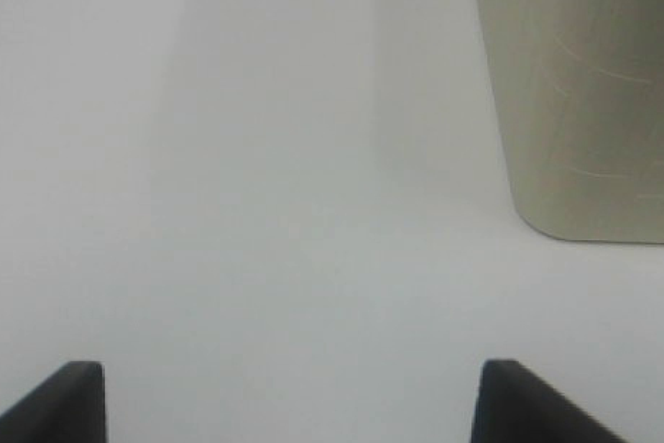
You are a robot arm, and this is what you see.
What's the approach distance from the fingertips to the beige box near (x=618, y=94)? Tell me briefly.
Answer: 23.1 cm ahead.
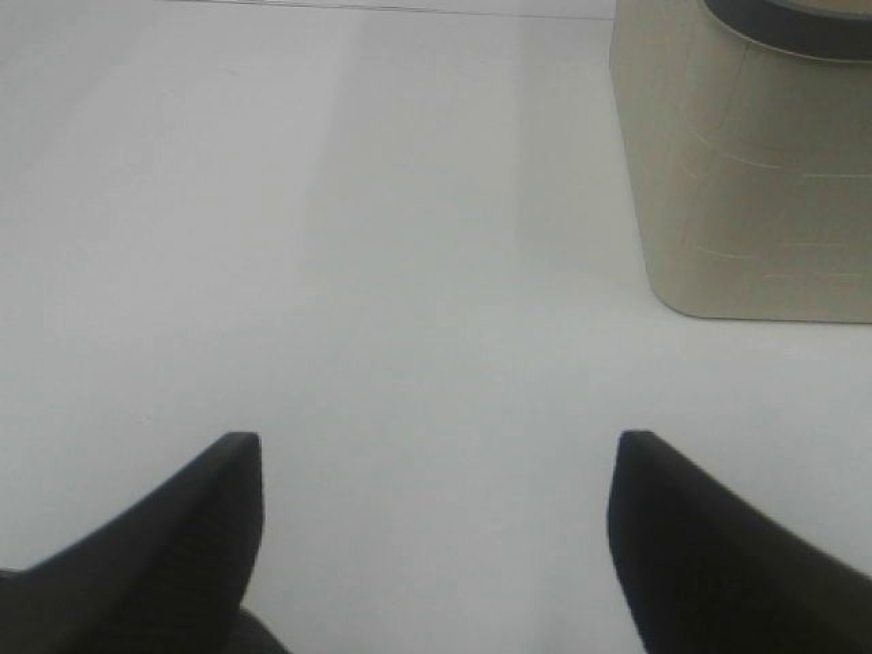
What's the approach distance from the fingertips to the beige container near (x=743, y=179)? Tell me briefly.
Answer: 23.2 cm ahead.
